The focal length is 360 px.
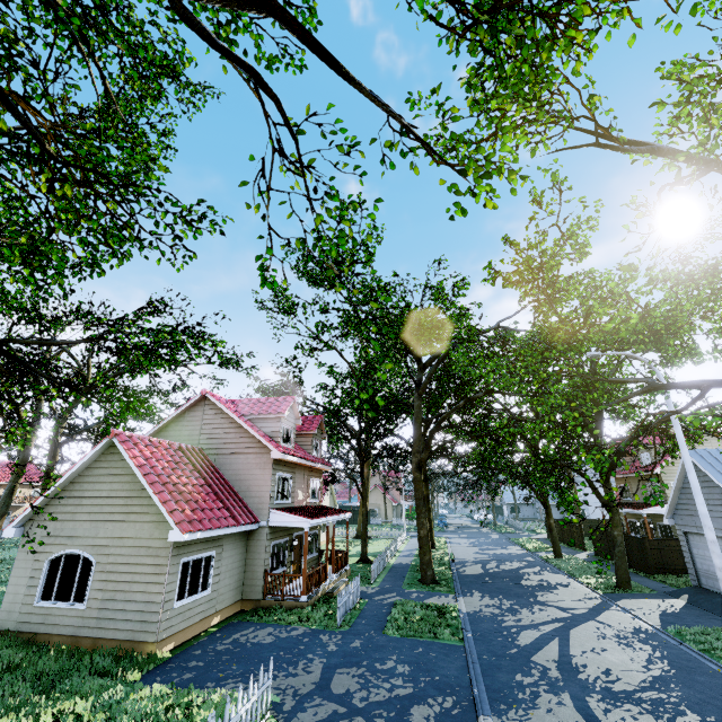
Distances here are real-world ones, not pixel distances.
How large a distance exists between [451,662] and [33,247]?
1443 centimetres

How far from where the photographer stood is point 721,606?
15.0m

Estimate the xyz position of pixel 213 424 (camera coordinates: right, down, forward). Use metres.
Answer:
(-7.46, 3.23, 18.28)

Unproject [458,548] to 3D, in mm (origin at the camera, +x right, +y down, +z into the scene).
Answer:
(9300, 17902, 34406)

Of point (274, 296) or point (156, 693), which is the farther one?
point (274, 296)

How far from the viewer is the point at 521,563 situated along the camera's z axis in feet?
87.7

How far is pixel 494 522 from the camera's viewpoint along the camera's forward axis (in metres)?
60.2

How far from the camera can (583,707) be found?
8.39 m

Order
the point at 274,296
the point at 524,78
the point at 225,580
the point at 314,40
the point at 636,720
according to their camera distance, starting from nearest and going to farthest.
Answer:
the point at 314,40
the point at 524,78
the point at 636,720
the point at 225,580
the point at 274,296

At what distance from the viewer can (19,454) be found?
107ft

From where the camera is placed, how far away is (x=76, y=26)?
8.09m

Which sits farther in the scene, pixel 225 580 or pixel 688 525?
pixel 688 525

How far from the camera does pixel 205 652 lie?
35.4 feet

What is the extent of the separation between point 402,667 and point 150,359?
11.5 meters

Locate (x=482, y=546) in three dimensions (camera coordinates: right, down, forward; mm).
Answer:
(12052, 18442, 35875)

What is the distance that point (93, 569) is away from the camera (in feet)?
38.6

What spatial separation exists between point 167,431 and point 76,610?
27.9 ft

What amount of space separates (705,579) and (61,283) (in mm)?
27485

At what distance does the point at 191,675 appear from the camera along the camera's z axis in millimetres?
9430

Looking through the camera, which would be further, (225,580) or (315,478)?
(315,478)

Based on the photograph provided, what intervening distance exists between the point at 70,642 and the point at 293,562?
9.56m

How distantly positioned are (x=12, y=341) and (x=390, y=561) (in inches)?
1033

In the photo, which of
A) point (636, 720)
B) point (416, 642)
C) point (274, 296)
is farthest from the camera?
point (274, 296)
